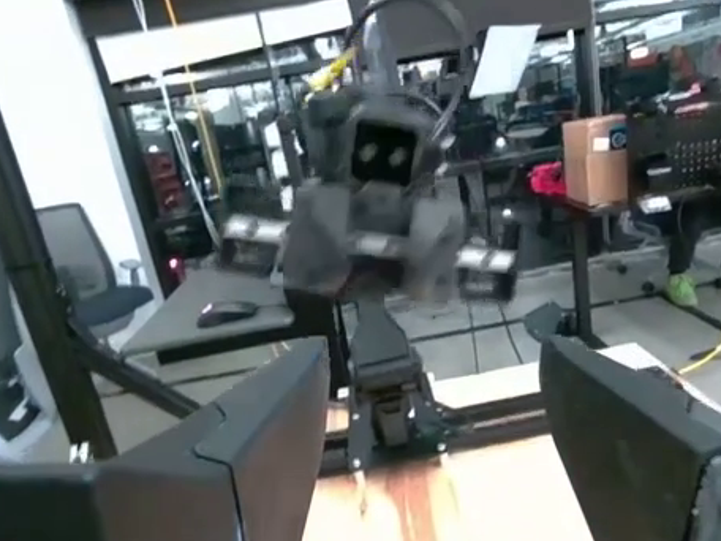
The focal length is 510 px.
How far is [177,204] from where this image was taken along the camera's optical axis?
3611 mm

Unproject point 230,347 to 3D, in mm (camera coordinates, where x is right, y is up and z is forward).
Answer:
(-270, -160, 1089)

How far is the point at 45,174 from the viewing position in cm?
311.1

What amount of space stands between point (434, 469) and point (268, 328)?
21.58 inches

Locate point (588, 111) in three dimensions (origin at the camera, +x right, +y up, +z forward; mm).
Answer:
(1583, 1100, 3432)

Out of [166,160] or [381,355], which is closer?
[381,355]

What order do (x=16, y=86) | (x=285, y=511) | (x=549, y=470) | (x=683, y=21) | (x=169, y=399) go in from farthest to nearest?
(x=683, y=21) → (x=16, y=86) → (x=169, y=399) → (x=549, y=470) → (x=285, y=511)

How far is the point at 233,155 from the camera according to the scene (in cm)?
349.9

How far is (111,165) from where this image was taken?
10.805 feet

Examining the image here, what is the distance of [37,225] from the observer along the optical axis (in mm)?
578

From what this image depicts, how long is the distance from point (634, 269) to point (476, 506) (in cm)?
325.4

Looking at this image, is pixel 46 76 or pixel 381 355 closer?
pixel 381 355

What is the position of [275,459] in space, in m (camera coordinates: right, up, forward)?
(-0.012, -0.026, 0.072)

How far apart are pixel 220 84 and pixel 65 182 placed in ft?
3.66

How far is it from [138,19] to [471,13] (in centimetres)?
208.1

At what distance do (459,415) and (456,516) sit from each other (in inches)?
6.69

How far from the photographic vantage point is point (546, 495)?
538mm

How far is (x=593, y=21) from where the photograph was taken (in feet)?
10.73

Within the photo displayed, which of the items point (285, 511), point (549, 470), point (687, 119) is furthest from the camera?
point (687, 119)

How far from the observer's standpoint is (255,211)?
1.021 feet

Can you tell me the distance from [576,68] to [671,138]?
1.64 metres

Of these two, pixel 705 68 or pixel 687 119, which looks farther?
pixel 705 68

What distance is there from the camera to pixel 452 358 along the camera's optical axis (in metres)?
2.70
